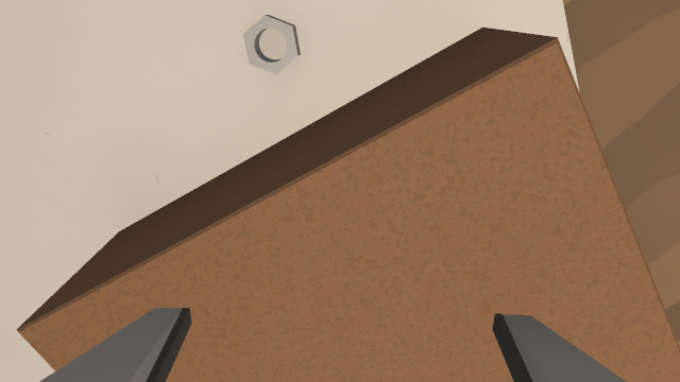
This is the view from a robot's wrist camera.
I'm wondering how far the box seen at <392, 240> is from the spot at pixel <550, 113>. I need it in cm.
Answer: Looks like 4.6 cm.
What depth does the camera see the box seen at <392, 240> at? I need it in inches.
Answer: Somewhere near 4.6 in.
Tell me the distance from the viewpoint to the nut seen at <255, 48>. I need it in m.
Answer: Around 0.155 m.
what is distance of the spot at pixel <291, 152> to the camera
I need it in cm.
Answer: 14.3 cm.
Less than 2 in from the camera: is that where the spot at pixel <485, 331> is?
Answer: no
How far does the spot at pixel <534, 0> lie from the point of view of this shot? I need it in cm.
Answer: The depth is 15.5 cm.
